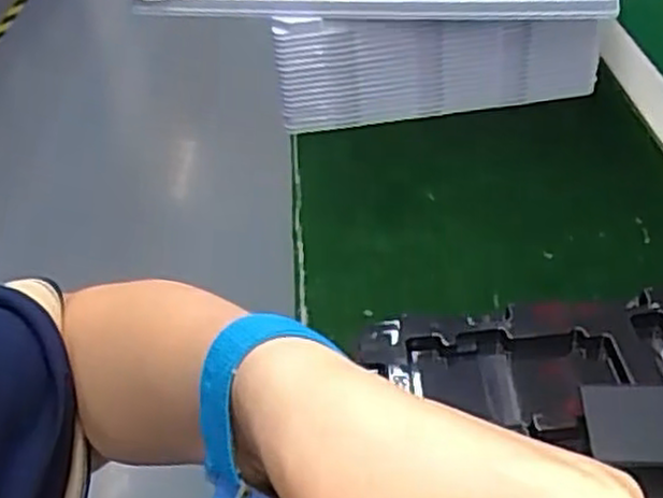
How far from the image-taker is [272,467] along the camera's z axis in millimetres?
188

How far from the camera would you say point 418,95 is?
0.69 meters

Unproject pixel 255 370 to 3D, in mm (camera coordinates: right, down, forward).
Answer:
(-21, 33, 214)

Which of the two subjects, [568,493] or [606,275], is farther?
[606,275]

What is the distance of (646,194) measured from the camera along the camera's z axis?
568mm

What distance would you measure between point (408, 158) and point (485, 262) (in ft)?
0.43

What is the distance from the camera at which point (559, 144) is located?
2.062 ft

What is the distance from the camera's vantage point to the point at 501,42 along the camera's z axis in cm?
62.5

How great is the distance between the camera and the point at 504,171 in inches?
24.16

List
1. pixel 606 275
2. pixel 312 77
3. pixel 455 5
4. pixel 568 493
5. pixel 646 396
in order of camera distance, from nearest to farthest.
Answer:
pixel 568 493, pixel 646 396, pixel 606 275, pixel 455 5, pixel 312 77

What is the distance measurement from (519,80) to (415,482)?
1.810 ft

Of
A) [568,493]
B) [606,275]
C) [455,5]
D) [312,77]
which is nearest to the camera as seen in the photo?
[568,493]

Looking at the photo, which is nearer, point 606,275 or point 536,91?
point 606,275

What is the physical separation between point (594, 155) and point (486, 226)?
11.4 cm

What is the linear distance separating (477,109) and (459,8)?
0.12 metres

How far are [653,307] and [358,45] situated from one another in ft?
1.10

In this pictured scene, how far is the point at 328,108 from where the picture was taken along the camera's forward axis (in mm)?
689

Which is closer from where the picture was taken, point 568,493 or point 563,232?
point 568,493

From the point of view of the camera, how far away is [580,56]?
0.63 meters

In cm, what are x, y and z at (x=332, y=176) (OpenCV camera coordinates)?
(0.1, -6.0, 64.0)

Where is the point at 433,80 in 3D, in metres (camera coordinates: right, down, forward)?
(0.089, -0.146, 0.671)

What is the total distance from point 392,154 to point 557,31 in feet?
0.54

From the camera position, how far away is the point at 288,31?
63.5 centimetres
